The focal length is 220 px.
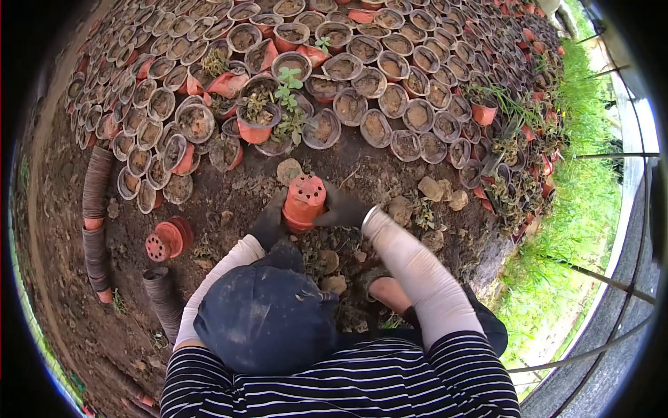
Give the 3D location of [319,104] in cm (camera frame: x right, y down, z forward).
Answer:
(-5.1, -30.1, 52.9)

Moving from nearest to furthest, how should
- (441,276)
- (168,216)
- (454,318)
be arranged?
(454,318) → (441,276) → (168,216)

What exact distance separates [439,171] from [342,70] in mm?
431

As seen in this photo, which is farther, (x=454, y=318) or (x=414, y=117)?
(x=414, y=117)

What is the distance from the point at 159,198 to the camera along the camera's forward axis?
0.462 meters

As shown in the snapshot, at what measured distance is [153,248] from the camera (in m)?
0.373

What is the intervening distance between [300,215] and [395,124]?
39.1 centimetres

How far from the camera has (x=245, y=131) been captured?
42.0cm

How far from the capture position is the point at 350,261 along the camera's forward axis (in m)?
0.620

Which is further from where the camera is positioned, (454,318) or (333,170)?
(333,170)

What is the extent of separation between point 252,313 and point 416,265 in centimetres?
26.6

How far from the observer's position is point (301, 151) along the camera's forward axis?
0.542 metres

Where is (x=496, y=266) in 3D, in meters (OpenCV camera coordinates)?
(0.765, 0.249, 0.807)

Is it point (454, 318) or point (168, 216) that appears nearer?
point (454, 318)

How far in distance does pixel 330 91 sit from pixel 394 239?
0.398 metres

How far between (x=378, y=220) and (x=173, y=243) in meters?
0.487

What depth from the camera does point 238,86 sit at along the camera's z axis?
1.344 feet

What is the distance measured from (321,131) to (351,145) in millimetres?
103

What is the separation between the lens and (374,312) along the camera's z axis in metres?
0.649

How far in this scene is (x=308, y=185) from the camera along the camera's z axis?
0.415 m

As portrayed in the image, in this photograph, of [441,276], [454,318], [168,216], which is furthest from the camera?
[168,216]

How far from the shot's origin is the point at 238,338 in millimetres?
151

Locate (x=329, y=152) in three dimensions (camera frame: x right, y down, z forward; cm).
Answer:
(-2.2, -16.9, 56.9)
